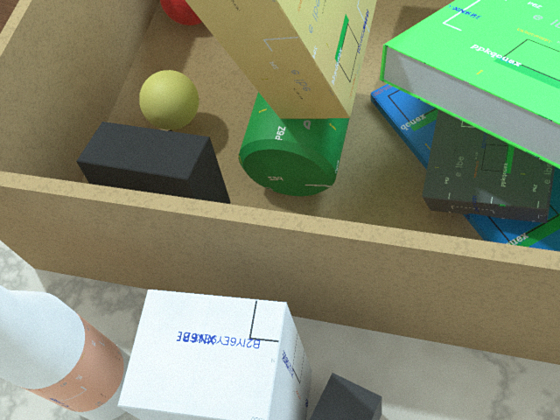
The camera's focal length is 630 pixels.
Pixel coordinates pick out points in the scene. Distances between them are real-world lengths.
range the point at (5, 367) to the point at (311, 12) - 11.9 inches.
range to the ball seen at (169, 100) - 23.0 inches.
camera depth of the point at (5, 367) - 15.5 inches.
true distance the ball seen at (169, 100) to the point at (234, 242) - 8.3 inches.
